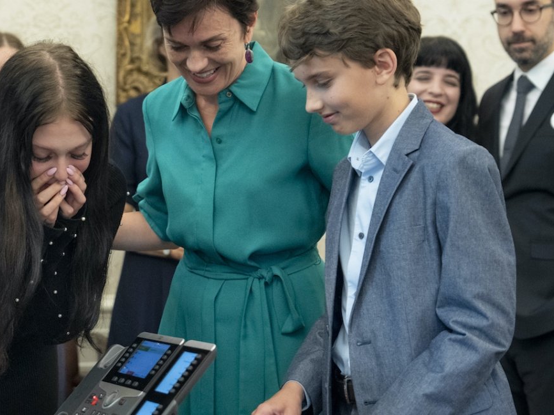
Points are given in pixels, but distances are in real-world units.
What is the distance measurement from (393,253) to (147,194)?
675 mm

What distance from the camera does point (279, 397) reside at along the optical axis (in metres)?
1.55

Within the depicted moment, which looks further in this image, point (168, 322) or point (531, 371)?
point (531, 371)

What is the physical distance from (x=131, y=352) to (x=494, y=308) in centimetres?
57

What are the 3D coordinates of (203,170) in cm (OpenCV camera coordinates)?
(-15, -7, 180)

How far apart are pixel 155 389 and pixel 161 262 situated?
5.83ft

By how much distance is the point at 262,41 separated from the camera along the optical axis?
371 cm

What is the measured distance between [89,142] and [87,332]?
363 millimetres

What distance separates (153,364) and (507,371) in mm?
1886

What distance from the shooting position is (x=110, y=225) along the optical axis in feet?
5.62

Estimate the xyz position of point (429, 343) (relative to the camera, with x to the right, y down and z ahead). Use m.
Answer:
(0.25, 0.22, 1.46)

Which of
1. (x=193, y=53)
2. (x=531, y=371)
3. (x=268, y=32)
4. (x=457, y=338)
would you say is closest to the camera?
(x=457, y=338)

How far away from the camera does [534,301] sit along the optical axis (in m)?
2.85

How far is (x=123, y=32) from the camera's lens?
366 centimetres

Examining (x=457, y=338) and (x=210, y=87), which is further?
(x=210, y=87)

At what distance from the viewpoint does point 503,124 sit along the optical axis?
3115 mm

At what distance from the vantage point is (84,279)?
1641 millimetres

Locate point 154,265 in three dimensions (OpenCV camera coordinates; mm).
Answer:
(-421, 199, 3070)

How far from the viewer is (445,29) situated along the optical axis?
3.84 meters

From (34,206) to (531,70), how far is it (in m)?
2.01

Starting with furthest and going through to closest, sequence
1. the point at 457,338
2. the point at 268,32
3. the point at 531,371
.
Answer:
1. the point at 268,32
2. the point at 531,371
3. the point at 457,338

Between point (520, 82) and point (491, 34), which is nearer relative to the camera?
point (520, 82)

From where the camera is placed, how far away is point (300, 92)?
1.83 metres
